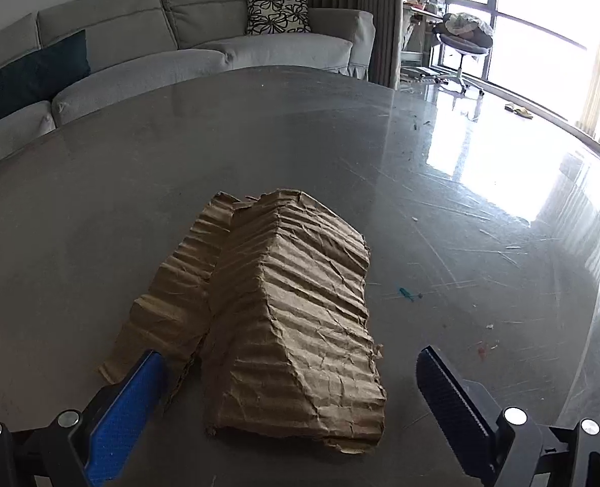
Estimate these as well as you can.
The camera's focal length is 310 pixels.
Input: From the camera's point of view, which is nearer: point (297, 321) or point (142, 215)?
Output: point (297, 321)
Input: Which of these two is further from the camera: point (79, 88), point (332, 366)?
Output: point (79, 88)
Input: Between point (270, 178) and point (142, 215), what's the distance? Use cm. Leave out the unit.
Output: 9.8
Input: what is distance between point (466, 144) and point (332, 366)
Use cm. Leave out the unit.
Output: 31.5
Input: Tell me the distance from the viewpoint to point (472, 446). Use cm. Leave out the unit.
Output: 6.2
